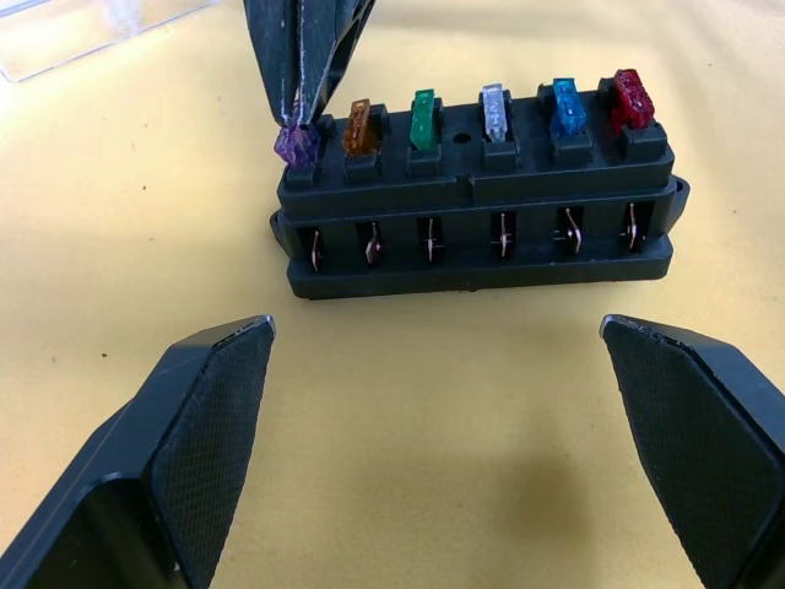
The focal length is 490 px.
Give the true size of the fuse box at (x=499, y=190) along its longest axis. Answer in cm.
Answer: ~9.0 centimeters
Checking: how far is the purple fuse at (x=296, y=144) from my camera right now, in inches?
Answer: ~4.4 inches
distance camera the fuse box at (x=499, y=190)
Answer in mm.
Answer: ~112 millimeters
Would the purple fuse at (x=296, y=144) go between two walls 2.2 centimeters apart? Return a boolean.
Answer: True
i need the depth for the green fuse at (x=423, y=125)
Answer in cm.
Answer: ~11.5 centimeters
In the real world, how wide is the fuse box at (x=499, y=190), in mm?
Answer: ~48 millimeters
